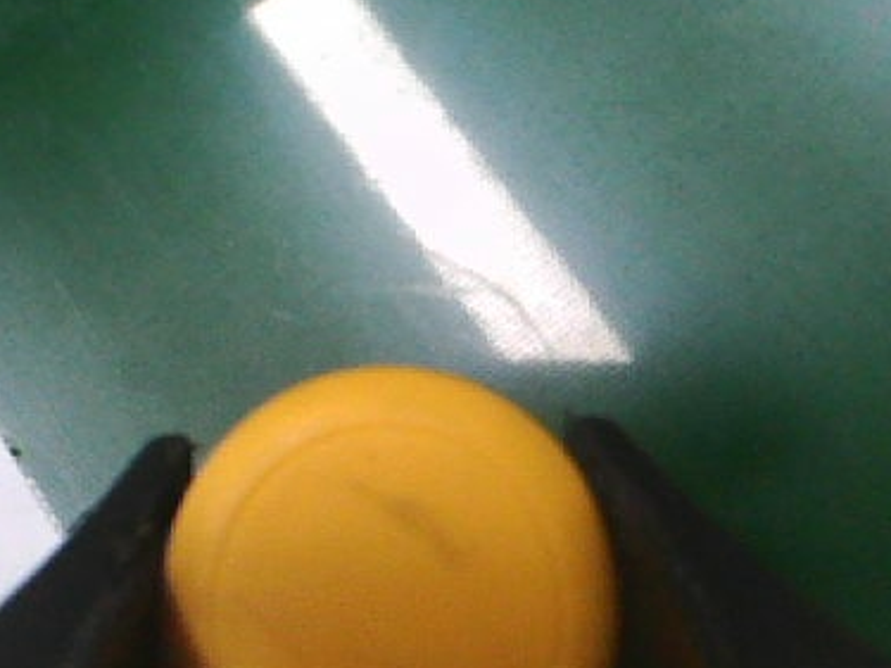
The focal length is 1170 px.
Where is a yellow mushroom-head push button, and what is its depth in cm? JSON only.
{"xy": [390, 571], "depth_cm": 8.8}
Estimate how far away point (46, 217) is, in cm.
18.5
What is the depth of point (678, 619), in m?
0.08
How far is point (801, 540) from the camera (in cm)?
15.8
